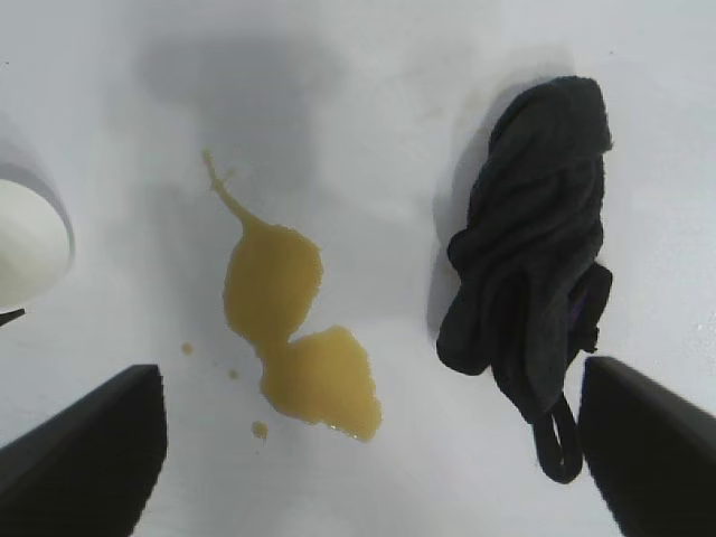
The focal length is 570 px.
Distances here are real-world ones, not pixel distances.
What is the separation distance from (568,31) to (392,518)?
0.725 feet

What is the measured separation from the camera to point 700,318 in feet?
0.725

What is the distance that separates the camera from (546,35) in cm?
22.8

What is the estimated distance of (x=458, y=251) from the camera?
223 millimetres

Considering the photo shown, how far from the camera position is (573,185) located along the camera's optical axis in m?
0.203

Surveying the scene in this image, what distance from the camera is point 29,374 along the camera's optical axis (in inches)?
12.55

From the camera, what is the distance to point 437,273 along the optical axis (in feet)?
0.817

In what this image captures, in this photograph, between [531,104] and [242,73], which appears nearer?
[531,104]

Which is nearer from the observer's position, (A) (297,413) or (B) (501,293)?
(B) (501,293)

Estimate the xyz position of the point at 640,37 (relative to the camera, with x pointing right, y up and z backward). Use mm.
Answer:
(105, 83, -219)

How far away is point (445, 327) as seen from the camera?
225 millimetres

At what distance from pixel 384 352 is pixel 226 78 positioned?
0.148 m

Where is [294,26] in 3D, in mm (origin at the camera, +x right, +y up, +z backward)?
(-30, 103, -260)

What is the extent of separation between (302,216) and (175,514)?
0.549ft

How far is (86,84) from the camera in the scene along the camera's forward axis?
0.295 meters

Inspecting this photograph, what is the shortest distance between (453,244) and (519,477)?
0.347 ft

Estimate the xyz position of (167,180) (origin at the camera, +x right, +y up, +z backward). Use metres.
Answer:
(-0.096, 0.037, -0.286)

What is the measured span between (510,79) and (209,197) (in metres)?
0.148

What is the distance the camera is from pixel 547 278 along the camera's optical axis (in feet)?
0.643

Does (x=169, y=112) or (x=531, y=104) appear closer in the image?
(x=531, y=104)

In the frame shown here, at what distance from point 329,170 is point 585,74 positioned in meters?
0.112
